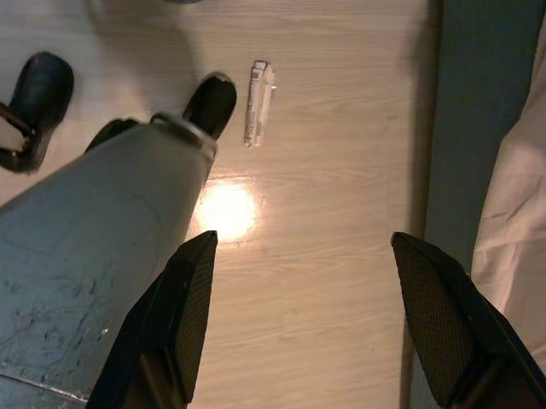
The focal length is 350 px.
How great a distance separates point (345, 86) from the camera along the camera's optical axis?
63.0cm

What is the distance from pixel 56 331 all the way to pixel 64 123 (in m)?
0.561

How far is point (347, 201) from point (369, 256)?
0.147 metres

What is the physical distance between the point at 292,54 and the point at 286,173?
0.690 ft

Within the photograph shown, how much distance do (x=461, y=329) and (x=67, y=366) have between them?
0.089 m

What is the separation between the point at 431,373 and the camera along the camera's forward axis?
8.4 cm

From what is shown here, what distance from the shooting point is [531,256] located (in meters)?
0.427

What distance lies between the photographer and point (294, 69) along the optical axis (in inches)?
23.70

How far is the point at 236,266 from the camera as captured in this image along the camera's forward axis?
2.293 feet

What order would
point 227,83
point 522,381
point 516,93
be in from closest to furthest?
point 522,381 → point 516,93 → point 227,83

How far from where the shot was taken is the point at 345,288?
30.47 inches

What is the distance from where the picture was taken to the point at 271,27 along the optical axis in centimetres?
57.6

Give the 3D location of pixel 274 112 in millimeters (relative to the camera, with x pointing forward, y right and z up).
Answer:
(616, 2, 155)

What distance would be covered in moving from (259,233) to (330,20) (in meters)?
0.408

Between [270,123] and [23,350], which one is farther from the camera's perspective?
[270,123]

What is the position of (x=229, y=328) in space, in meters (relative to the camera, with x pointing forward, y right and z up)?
(0.737, -0.092, -0.275)

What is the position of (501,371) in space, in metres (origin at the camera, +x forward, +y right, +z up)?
(0.066, 0.044, -0.033)

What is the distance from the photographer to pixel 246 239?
68.4 cm

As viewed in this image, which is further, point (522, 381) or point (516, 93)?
point (516, 93)

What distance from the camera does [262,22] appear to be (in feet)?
1.873

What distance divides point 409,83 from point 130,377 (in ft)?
2.309

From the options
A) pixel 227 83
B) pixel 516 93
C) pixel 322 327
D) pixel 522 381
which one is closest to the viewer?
pixel 522 381

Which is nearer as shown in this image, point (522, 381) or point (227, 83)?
point (522, 381)
